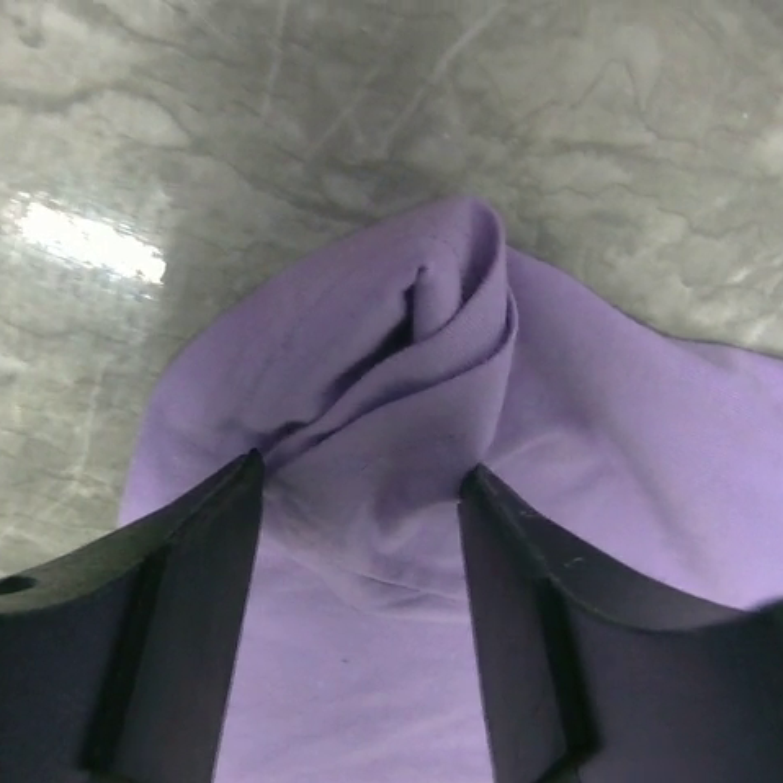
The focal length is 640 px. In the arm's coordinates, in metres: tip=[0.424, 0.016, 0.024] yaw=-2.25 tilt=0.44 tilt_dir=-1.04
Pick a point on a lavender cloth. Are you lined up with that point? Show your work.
Lavender cloth: pixel (422, 352)
Spot straight below the gripper: (359, 471)
Error right in the picture: about 0.013 m
Error up in the picture: about 0.031 m
Picture right, in the arm's axes = (cos(yaw), sin(yaw)) = (cos(-2.25), sin(-2.25)) = (-0.628, -0.778)
Picture up, in the arm's axes = (-sin(yaw), cos(yaw)) = (0.778, -0.628)
Move = error right * picture right + error up * picture up = 0.013 * (-0.628, -0.778) + 0.031 * (0.778, -0.628) = (0.016, -0.030) m
Goal = tip + move = (0.424, 0.016) + (0.016, -0.030) = (0.440, -0.014) m
Length of the move = sqrt(0.016^2 + (-0.030)^2) = 0.034 m
Lined up (within 0.02 m)? 0.034 >= 0.02, so no
